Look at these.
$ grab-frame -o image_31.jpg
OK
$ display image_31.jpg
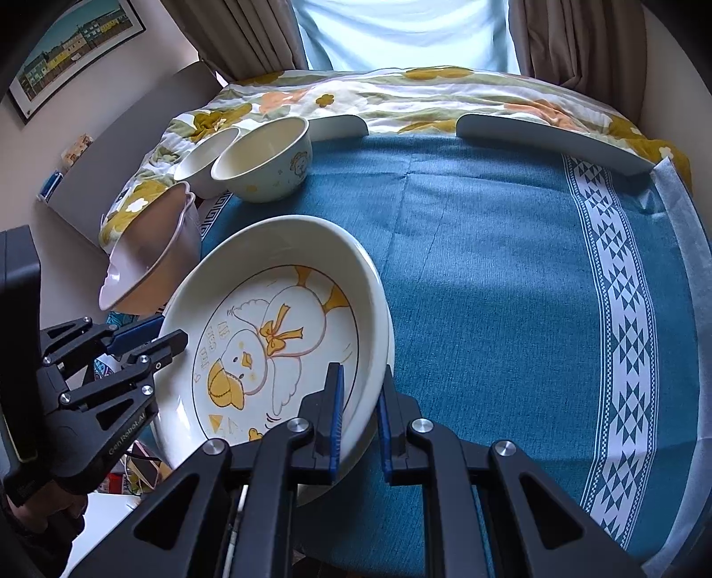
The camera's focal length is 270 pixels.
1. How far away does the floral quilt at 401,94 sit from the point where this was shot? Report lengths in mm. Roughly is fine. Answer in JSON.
{"answer_mm": 678}
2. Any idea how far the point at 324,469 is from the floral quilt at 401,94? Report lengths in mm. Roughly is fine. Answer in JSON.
{"answer_mm": 956}
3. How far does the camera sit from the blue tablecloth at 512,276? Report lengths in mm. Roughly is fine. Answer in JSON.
{"answer_mm": 171}
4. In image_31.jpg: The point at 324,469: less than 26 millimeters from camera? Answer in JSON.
{"answer": false}
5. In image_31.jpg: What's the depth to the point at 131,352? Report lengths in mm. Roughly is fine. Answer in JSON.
{"answer_mm": 125}
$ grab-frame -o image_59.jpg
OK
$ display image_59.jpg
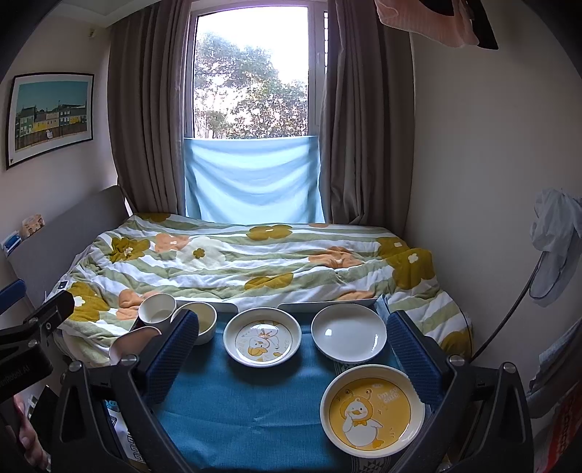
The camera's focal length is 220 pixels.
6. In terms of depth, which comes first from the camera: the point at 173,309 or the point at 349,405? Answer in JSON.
{"answer": "point at 349,405"}
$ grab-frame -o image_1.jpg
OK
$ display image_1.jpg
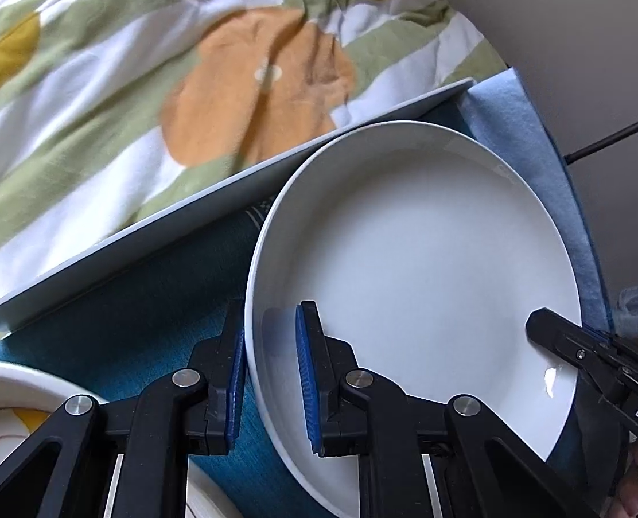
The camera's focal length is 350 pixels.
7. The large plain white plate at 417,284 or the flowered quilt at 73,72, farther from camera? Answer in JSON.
{"answer": "flowered quilt"}
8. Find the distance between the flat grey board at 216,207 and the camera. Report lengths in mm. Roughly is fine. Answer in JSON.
{"answer_mm": 123}
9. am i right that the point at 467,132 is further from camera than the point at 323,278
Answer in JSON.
{"answer": true}
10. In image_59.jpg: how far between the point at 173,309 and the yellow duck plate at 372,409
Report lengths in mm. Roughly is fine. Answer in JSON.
{"answer_mm": 500}
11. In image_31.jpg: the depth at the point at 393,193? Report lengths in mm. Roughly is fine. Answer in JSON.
{"answer_mm": 232}
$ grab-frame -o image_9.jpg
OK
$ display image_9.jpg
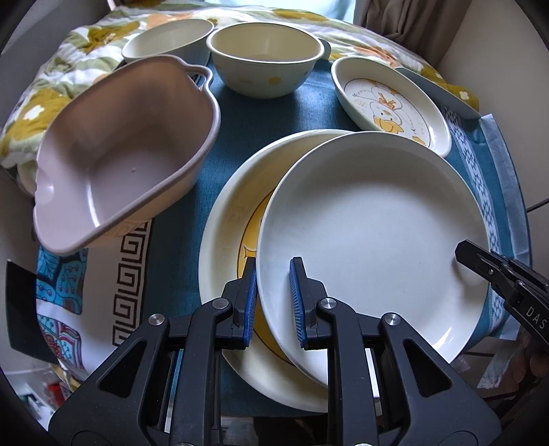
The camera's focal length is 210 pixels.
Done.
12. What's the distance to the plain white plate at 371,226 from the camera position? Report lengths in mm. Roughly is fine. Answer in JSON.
{"answer_mm": 134}
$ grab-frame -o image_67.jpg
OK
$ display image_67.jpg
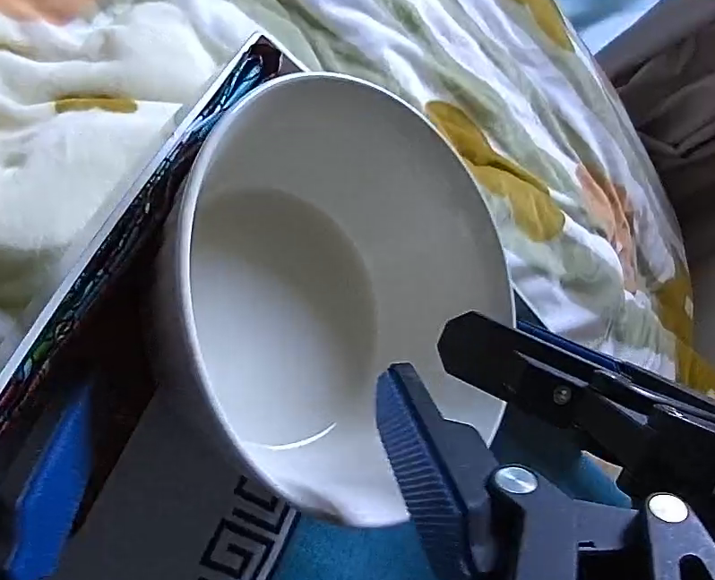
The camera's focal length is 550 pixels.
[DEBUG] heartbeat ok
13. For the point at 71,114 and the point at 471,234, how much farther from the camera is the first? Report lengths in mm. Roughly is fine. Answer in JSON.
{"answer_mm": 130}
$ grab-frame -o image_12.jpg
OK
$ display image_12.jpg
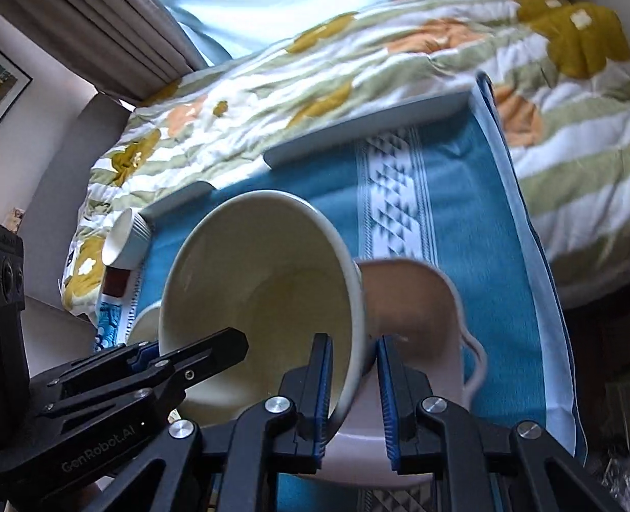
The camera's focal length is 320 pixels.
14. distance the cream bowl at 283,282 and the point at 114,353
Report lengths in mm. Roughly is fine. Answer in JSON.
{"answer_mm": 107}
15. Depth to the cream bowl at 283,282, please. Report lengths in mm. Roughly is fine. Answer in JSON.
{"answer_mm": 169}
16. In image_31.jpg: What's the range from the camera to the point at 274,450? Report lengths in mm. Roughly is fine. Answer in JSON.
{"answer_mm": 67}
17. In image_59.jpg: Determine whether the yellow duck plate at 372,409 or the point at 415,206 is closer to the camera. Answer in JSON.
{"answer": "yellow duck plate at 372,409"}
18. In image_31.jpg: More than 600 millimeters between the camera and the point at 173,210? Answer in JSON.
{"answer": false}
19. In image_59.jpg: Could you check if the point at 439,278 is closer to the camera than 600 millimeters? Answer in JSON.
{"answer": false}
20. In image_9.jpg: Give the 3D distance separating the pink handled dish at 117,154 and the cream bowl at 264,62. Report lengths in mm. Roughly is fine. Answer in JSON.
{"answer_mm": 153}
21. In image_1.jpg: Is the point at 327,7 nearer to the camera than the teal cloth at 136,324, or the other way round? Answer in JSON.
{"answer": "teal cloth at 136,324"}
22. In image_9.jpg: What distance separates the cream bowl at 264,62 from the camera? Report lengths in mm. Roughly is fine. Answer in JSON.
{"answer_mm": 135}
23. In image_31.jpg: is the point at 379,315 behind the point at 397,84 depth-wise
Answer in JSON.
{"answer": false}
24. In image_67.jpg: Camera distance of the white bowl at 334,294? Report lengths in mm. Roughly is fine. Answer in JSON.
{"answer_mm": 169}
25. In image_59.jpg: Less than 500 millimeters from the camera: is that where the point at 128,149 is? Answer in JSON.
{"answer": false}
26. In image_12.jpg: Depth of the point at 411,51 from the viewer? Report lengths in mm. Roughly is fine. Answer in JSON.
{"answer_mm": 623}
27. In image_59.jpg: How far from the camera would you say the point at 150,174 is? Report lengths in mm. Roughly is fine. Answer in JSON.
{"answer_mm": 1308}
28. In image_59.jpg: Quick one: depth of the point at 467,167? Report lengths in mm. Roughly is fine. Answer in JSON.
{"answer_mm": 785}
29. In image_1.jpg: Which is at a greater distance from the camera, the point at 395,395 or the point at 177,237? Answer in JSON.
{"answer": "point at 177,237"}
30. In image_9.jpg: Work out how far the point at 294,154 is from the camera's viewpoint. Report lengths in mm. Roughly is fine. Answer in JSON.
{"answer_mm": 137}
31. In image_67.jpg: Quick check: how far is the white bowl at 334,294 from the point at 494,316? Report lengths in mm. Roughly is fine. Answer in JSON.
{"answer_mm": 50}
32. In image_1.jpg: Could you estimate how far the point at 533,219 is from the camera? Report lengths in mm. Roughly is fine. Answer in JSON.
{"answer_mm": 164}
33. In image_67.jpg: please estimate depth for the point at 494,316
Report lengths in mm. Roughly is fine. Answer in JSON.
{"answer_mm": 166}
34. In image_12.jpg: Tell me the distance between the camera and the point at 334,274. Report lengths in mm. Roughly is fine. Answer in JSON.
{"answer_mm": 149}
